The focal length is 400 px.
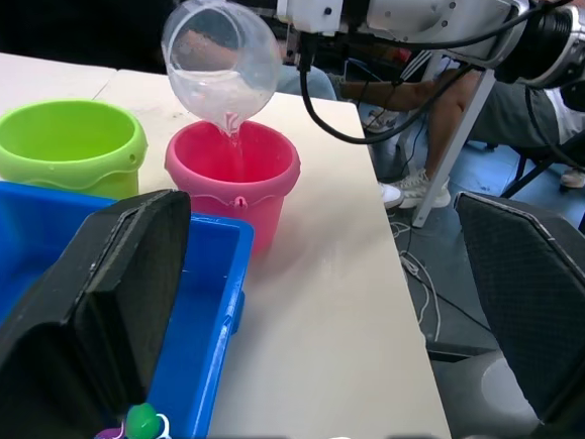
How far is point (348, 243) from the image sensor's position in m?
0.398

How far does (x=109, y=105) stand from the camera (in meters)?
0.342

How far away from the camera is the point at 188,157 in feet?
1.090

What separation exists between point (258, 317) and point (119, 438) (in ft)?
0.412

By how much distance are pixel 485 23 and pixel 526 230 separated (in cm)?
29.6

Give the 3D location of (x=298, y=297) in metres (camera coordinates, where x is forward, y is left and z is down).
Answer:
(0.337, -0.005, 0.066)

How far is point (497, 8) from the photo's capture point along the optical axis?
0.295m

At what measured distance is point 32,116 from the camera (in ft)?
1.068

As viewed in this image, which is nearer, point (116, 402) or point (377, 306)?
point (116, 402)

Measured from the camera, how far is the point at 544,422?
6.7 centimetres

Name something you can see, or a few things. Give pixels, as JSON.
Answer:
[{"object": "pink bucket", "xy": [233, 175]}, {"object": "cup", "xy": [221, 62]}]

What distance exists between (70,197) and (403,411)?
0.272 m

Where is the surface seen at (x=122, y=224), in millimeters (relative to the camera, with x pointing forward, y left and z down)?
(70, 30, 1)

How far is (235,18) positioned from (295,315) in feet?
0.730

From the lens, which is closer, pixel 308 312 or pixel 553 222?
pixel 553 222

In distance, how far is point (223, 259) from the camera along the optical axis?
0.288 metres

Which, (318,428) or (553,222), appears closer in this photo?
(553,222)

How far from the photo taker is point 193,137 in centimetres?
33.5
